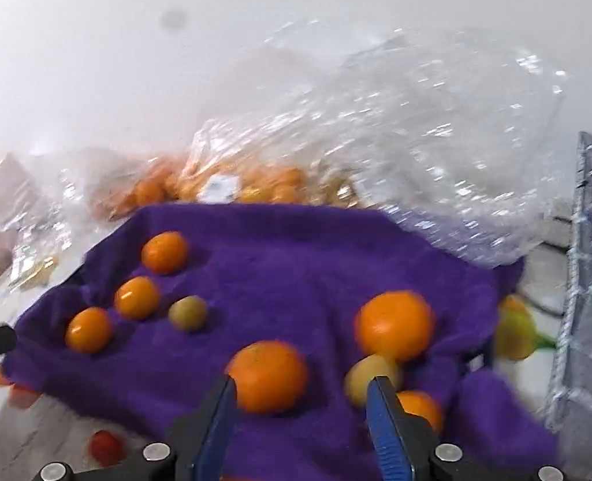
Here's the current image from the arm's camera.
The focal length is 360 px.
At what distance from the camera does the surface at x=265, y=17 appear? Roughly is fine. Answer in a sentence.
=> It's roughly 16 inches from the lens.
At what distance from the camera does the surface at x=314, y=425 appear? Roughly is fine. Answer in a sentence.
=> It's roughly 7 inches from the lens.
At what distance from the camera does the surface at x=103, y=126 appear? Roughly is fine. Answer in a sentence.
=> It's roughly 22 inches from the lens.
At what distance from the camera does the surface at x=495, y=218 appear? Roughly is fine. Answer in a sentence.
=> It's roughly 9 inches from the lens.
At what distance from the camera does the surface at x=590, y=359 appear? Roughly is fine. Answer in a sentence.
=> It's roughly 6 inches from the lens.
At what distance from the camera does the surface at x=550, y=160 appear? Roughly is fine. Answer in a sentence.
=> It's roughly 8 inches from the lens.
